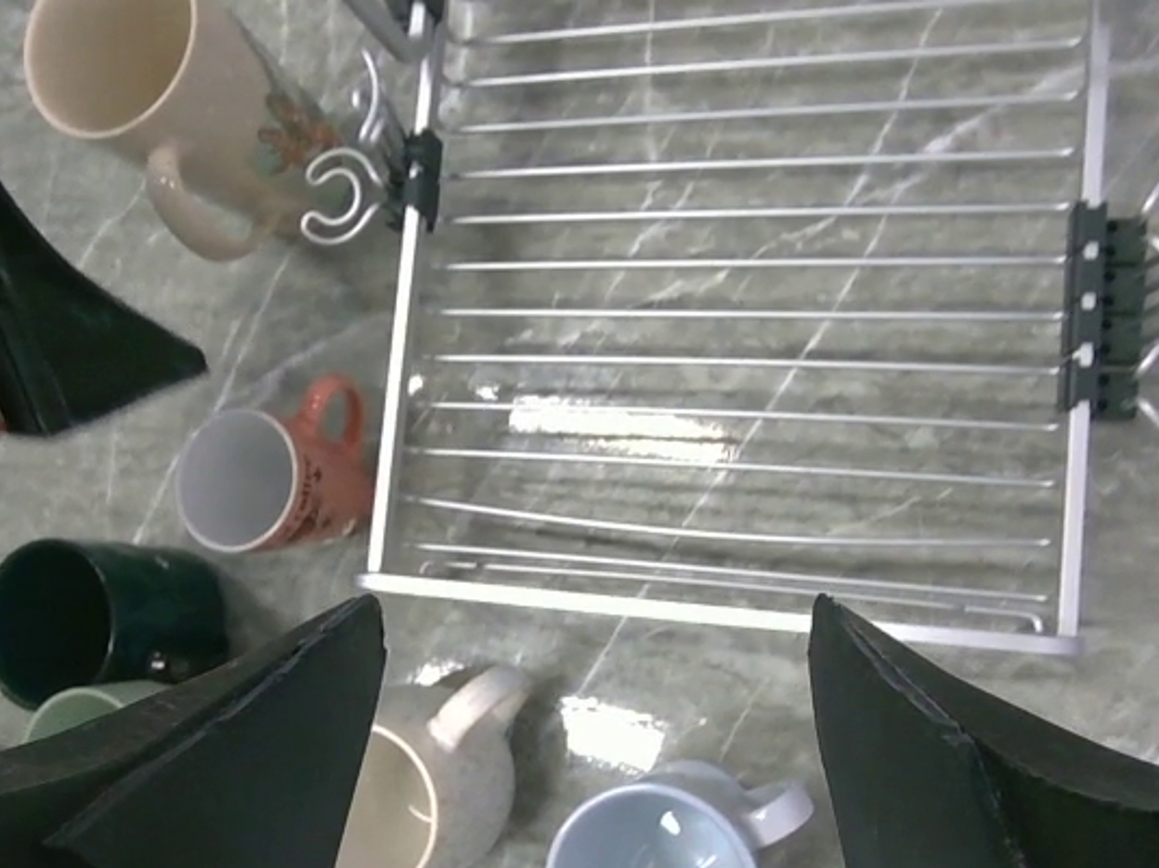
A string stretched from the beige cup seen at 193,135 to the small reddish-brown mug seen at 265,481 would measure 160 millimetres.
The true width of the small reddish-brown mug is 87 millimetres.
The small reddish-brown mug lies at roughly 408 millimetres from the camera.
